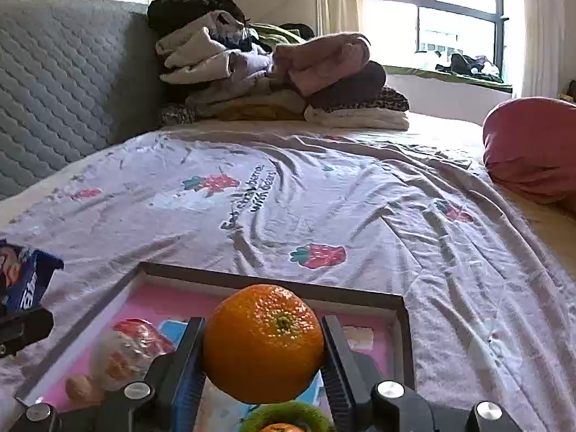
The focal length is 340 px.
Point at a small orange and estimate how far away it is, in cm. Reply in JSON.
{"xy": [263, 339], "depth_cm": 9.8}
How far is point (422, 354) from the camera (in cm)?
28.8
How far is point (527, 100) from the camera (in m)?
0.58
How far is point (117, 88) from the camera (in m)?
1.08
